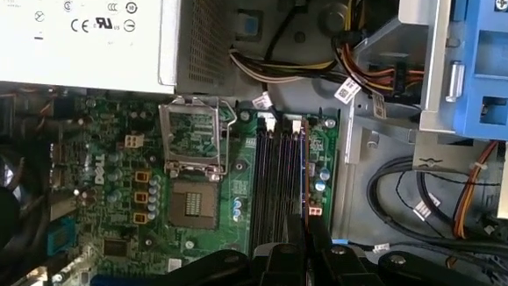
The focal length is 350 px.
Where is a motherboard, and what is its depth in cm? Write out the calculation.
Pixel: (178, 182)
Opposite edges: (76, 209), (331, 209)
Apparent size = 331 - 76 = 255 px
Actual size: about 22.3 cm
Distance from the camera = focal length * actual size / apparent size = 350 * 22.3 / 255 = 30.6 cm
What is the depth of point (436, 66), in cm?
14.0
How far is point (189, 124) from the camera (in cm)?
29.3
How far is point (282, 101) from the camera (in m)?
0.299
